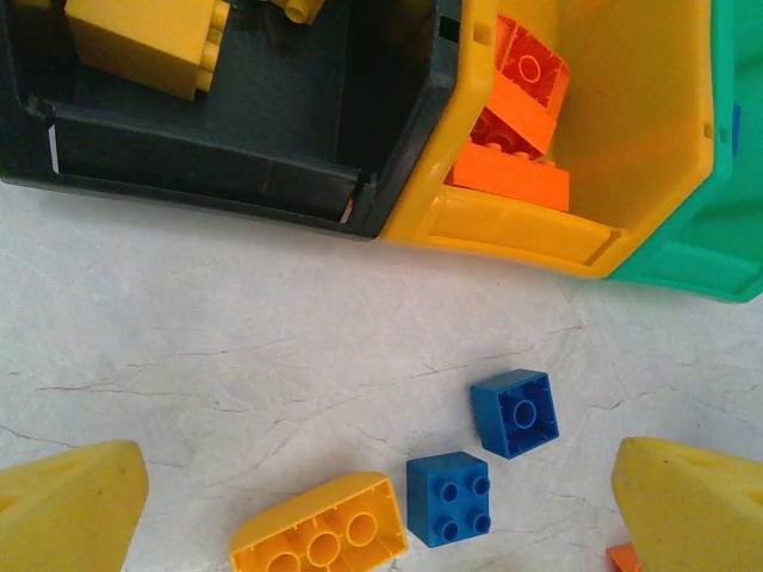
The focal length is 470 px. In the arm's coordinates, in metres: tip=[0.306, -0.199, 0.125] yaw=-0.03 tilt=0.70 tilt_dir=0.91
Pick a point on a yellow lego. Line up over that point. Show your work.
Yellow lego: pixel (155, 44)
Spot straight below the gripper: (259, 399)
Offset right in the picture ≈ -0.042 m
Offset up in the picture ≈ 0.116 m
Picture right, in the arm's axes = (cos(yaw), sin(yaw)) = (cos(-0.03), sin(-0.03)) = (1.000, -0.030)
Picture up, in the arm's axes = (-sin(yaw), cos(yaw)) = (0.030, 1.000)
Move = offset right × picture right + offset up × picture up = -0.042 × (1.000, -0.030) + 0.116 × (0.030, 1.000) = (-0.039, 0.117) m
Goal = tip + move = (0.306, -0.199) + (-0.039, 0.117) = (0.267, -0.082) m
Length of the move = √((-0.039)² + 0.117²) = 0.123 m
Already lined up (within 0.02 m)? 0.123 ≥ 0.02, so no
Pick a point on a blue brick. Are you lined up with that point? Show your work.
Blue brick: pixel (448, 485)
Spot straight below the gripper: (259, 399)
Offset right in the picture ≈ 0.076 m
Offset up in the picture ≈ -0.040 m
Picture right, in the arm's axes = (cos(yaw), sin(yaw)) = (cos(-0.03), sin(-0.03)) = (1.000, -0.030)
Picture up, in the arm's axes = (-sin(yaw), cos(yaw)) = (0.030, 1.000)
Move = offset right × picture right + offset up × picture up = 0.076 × (1.000, -0.030) + (-0.040) × (0.030, 1.000) = (0.075, -0.042) m
Goal = tip + move = (0.306, -0.199) + (0.075, -0.042) = (0.381, -0.241) m
Length of the move = √(0.075² + (-0.042)²) = 0.086 m
Lined up (within 0.02 m)? 0.086 ≥ 0.02, so no
